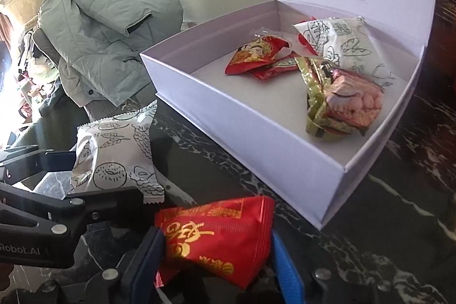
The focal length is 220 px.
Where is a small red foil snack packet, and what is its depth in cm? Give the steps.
Position in the image: (224, 236)
Edges: (166, 242), (270, 242)
Apparent span = 270 − 166 = 104 px
Physical span ≈ 5.5 cm
Distance from the camera = focal length × physical span ÷ apparent span = 220 × 5.5 ÷ 104 = 11.6 cm
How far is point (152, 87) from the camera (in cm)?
26.5
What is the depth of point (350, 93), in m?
0.12
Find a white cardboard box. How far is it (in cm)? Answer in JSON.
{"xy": [258, 121], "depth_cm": 10.7}
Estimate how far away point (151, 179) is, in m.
0.16
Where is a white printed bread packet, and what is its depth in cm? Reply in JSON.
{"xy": [112, 150], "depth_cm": 15.1}
